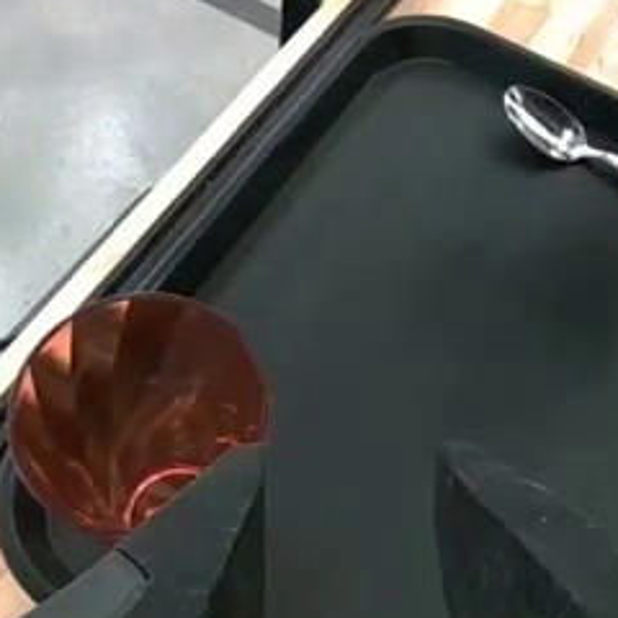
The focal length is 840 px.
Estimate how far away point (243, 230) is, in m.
0.508
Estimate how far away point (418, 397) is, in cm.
46.1
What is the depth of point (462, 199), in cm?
52.6
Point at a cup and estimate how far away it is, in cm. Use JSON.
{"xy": [140, 408], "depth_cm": 34.5}
